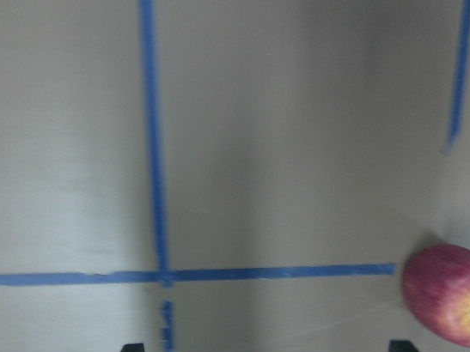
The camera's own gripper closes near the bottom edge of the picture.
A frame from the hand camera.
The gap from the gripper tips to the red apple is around 20.6 centimeters.
